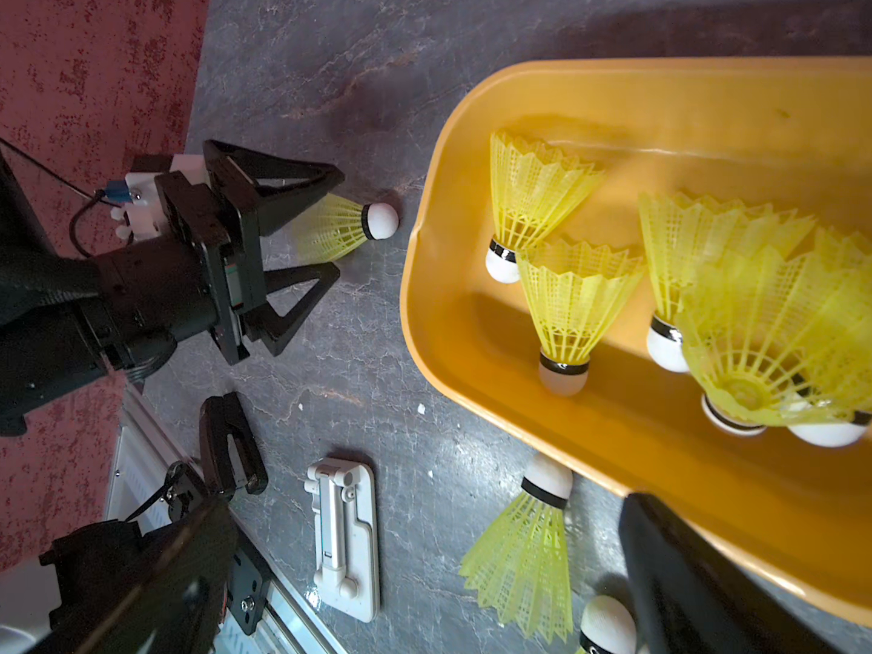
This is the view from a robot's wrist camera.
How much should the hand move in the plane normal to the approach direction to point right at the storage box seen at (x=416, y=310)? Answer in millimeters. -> To line the gripper up with the storage box seen at (x=416, y=310) in its own frame, it should move 7 millimeters to the left and 31 millimeters down.
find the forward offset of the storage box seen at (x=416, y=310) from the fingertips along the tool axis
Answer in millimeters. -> For the fingertips to be even with the storage box seen at (x=416, y=310), the arm must advance 150 millimeters.
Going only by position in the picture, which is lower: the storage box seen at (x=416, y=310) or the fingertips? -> The fingertips are lower in the picture.
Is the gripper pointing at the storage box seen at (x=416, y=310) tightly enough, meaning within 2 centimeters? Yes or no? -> No.
